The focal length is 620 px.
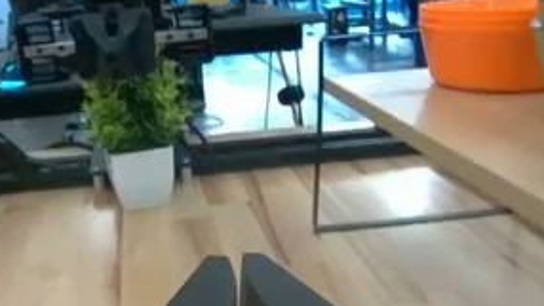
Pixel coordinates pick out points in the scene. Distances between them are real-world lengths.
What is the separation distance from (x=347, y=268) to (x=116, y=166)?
0.255 m

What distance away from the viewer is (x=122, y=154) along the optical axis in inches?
24.39

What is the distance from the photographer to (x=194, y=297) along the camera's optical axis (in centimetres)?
8.4

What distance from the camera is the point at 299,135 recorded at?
0.839 m

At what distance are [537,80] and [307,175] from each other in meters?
0.330

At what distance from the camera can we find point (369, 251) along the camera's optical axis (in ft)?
1.815

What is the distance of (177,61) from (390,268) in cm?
27.6

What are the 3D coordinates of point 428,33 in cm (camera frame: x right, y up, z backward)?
(11.4, 8.8, -48.3)

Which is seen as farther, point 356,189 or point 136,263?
point 356,189

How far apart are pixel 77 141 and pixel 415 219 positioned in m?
0.479

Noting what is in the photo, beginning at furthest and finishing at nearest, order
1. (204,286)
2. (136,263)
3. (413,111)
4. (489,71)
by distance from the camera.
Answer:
(136,263) > (489,71) > (413,111) > (204,286)

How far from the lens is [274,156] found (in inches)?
30.59

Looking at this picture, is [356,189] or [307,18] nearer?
[356,189]

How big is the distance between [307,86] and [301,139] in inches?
26.54

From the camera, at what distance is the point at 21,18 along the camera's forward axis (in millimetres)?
547

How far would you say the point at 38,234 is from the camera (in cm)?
59.7

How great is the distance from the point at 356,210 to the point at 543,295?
20.4 centimetres

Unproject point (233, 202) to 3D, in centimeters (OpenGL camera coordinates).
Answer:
(-4.4, -5.4, -66.7)

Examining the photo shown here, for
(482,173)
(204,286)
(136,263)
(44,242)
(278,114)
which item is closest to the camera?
(204,286)

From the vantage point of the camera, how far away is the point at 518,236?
1.899ft

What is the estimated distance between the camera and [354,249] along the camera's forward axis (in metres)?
0.557

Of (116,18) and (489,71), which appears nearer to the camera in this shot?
(489,71)

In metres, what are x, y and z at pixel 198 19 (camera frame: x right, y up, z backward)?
(-0.071, 0.126, -0.588)
